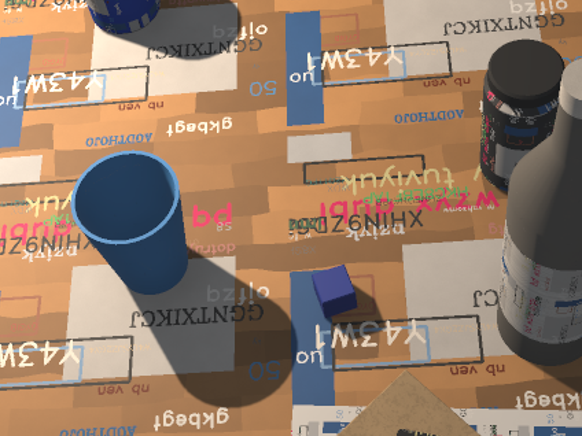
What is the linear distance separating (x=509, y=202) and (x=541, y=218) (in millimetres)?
30

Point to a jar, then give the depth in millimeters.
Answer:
(518, 106), 866 millimeters

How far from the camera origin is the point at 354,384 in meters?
0.898

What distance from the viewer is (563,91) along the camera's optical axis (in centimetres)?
65.3

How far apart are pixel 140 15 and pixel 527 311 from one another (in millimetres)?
467

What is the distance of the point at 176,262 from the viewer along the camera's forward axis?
92.9cm

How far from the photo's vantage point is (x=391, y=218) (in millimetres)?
968

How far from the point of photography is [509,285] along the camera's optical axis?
825mm

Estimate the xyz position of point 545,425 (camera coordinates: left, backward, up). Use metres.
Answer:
(-0.177, -0.831, -0.144)

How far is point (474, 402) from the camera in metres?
0.881

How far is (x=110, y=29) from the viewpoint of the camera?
1.092 m

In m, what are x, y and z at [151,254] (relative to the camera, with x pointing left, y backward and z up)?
(0.104, -0.887, -0.027)

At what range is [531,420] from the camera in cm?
83.4
